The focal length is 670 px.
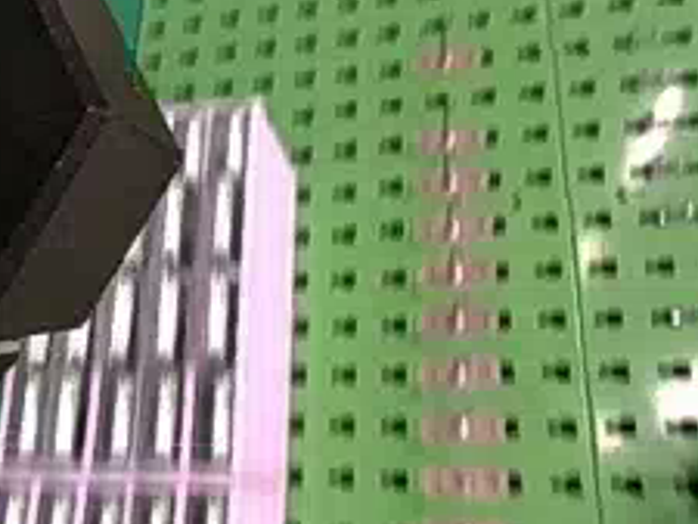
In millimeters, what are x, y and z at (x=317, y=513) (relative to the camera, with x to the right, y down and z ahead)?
(-30, 237, 623)

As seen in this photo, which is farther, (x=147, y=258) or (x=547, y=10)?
(x=547, y=10)

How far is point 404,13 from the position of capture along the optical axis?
79.5 centimetres

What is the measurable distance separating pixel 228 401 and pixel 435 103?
16.55 inches

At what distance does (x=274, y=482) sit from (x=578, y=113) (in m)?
0.481

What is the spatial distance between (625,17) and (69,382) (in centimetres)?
67.2

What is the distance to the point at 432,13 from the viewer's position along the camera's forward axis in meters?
0.789

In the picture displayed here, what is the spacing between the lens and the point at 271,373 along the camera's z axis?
601mm

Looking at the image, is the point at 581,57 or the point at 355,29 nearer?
the point at 581,57

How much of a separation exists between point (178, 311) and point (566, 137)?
43.6 centimetres

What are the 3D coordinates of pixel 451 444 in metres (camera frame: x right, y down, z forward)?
(0.093, 0.170, 0.627)

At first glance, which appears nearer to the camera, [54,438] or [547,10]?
[54,438]

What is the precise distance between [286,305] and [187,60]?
0.368m

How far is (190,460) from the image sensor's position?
501mm

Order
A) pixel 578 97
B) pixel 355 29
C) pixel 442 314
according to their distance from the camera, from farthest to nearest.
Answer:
pixel 355 29 > pixel 578 97 > pixel 442 314

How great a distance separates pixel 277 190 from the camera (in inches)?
25.93

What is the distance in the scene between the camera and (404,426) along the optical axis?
64.7 centimetres

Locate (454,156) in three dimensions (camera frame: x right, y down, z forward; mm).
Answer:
(109, -111, 725)

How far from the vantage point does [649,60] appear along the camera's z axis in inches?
28.57

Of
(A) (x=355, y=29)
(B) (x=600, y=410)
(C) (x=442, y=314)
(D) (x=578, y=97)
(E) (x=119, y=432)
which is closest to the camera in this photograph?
(E) (x=119, y=432)

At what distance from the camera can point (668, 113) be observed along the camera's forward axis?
0.704 metres

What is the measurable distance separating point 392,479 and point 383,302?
0.564 ft

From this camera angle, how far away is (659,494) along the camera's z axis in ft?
1.929
